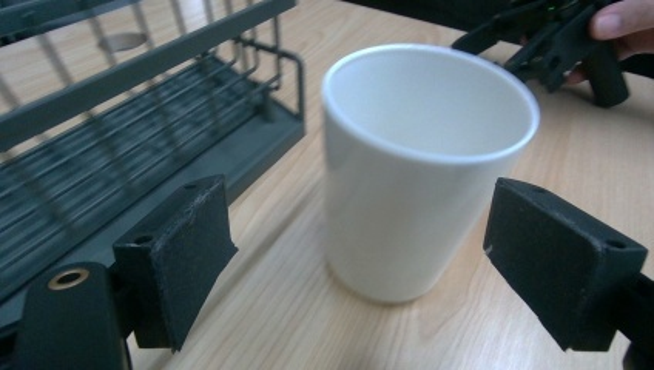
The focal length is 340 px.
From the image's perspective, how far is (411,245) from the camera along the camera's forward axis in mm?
138

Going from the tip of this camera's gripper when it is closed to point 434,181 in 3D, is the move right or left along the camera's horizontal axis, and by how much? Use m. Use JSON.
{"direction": "right", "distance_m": 0.026}

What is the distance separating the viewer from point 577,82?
0.967 feet

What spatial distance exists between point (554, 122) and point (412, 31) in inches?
7.81

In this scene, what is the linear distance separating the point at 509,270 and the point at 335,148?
7.0 centimetres

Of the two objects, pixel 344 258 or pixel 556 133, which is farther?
pixel 556 133

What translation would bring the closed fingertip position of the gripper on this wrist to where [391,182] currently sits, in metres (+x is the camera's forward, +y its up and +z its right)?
(0.003, 0.008, 0.013)

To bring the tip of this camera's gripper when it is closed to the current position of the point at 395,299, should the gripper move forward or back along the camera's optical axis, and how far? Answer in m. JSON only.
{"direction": "forward", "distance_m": 0.055}

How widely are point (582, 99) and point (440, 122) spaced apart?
0.745 ft

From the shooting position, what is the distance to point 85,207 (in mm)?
183

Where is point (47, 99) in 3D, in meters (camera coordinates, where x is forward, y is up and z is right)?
(0.116, 0.030, -0.098)

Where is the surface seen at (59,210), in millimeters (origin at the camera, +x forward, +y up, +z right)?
(172, -13, -139)

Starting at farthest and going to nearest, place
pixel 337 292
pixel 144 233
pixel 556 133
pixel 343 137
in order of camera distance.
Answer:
pixel 556 133, pixel 337 292, pixel 343 137, pixel 144 233

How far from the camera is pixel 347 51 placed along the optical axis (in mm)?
359

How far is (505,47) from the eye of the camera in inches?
14.40

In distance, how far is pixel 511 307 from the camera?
6.86 inches

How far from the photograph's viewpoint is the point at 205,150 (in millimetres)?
218

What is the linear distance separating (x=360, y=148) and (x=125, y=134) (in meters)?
0.180

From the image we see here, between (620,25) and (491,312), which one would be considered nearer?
(491,312)

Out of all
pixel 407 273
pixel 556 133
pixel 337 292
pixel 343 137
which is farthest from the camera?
pixel 556 133

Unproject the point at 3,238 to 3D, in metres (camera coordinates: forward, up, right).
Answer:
(0.167, -0.027, -0.162)

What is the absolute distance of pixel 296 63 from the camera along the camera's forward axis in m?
0.218

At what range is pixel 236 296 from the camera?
0.565 ft

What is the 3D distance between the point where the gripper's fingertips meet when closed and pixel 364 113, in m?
0.070

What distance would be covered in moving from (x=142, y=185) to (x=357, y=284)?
0.441 ft

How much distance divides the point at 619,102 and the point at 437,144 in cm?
23.1

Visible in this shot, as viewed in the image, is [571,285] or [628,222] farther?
[628,222]
